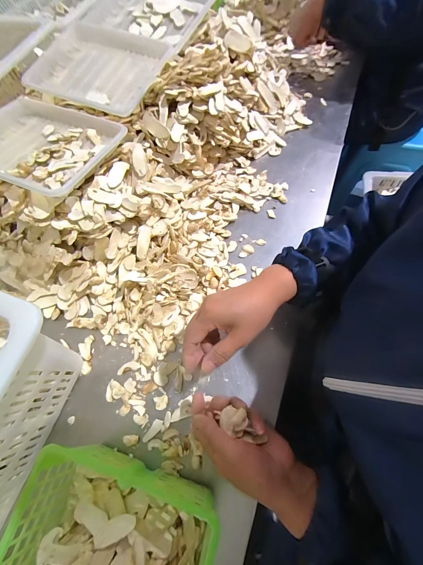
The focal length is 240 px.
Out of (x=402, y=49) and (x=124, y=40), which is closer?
(x=124, y=40)

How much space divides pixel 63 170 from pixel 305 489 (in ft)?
1.84

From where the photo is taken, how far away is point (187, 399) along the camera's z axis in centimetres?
37.2

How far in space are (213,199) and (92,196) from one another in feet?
0.74

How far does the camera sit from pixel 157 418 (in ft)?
1.20

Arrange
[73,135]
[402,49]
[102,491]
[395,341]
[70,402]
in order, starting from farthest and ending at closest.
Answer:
[402,49] → [73,135] → [70,402] → [102,491] → [395,341]

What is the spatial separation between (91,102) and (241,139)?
0.31m

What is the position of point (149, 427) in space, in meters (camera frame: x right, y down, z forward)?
(-0.093, 0.219, 0.363)

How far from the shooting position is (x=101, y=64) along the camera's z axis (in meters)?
0.50

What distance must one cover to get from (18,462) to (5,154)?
498 millimetres

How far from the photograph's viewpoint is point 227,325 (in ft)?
0.94

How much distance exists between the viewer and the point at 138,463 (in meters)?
0.33

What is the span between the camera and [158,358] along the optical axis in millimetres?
401

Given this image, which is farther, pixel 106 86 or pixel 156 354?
pixel 106 86

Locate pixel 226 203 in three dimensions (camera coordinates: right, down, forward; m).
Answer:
(0.031, -0.165, 0.502)

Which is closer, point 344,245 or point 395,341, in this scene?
point 395,341

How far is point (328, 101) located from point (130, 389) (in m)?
0.81

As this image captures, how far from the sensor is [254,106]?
549 mm

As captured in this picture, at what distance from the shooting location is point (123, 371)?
0.40 metres

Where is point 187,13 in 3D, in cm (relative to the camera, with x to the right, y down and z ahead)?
(-5.4, -60.8, 54.4)

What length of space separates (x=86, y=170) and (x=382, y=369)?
0.48 meters

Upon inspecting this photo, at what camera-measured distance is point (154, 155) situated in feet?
1.59

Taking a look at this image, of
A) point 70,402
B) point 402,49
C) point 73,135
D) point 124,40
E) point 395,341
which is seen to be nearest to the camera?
point 395,341
